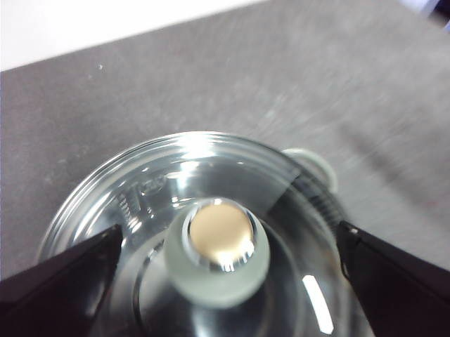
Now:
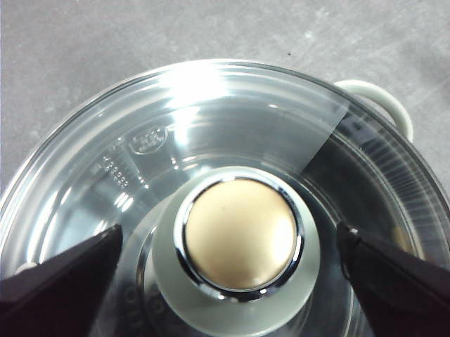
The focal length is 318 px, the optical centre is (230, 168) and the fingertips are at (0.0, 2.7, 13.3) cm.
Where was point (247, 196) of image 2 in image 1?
[226, 213]
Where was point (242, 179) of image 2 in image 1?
[224, 204]
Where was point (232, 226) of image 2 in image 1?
[217, 229]
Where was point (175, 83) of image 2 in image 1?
[174, 146]
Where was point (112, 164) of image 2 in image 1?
[125, 200]
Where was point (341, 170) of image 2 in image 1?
[297, 215]
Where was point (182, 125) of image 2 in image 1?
[177, 175]
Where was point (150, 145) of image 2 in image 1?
[152, 188]
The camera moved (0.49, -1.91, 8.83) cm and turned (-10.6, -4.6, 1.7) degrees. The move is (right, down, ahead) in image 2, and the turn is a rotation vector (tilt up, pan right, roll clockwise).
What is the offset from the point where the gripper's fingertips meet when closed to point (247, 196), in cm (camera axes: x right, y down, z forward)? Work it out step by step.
Match in image 1: (226, 213)
Lens distortion: small
Corrected for the turn = (226, 213) rotated by (10.6, 4.6, -1.7) degrees = (252, 154)
Shift in y = 154 - 196 = -42 px
Pixels from centre = 154 - 168 = -14 px
Depth = (focal length * move down - pixels from centre * move ahead) / shift = (318 * (-1.91) - (-14) * 8.83) / (-42) = (-607.38 - (-123.62)) / (-42) = -483.76 / (-42) = 11.5 cm
Right of the camera = (x - centre x) * depth / focal length = (247 - 230) * 11.5 / 318 = 0.6 cm
Down from the camera = (y - centre y) * depth / focal length = (196 - 168) * 11.5 / 318 = 1.0 cm
Offset = (right, down, depth) - fingertips = (0.6, 1.0, 11.5) - (0.0, 2.7, 13.3) = (0.6, -1.7, -1.8) cm
Would closing now pinch that exact spot? no
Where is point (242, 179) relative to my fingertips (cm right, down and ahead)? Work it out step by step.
Match in image 1: (224, 204)
Lens distortion: small
Corrected for the turn = (224, 204) rotated by (10.6, 4.6, -1.7) degrees = (250, 145)
Shift in y = 145 - 179 = -34 px
Pixels from centre = 145 - 168 = -23 px
Depth = (focal length * move down - pixels from centre * move ahead) / shift = (318 * (-1.91) - (-23) * 8.83) / (-34) = (-607.38 - (-203.09)) / (-34) = -404.29 / (-34) = 11.9 cm
Right of the camera = (x - centre x) * depth / focal length = (242 - 230) * 11.9 / 318 = 0.4 cm
Down from the camera = (y - centre y) * depth / focal length = (179 - 168) * 11.9 / 318 = 0.4 cm
Offset = (right, down, depth) - fingertips = (0.4, 0.4, 11.9) - (0.0, 2.7, 13.3) = (0.4, -2.3, -1.4) cm
Would closing now pinch that exact spot? no
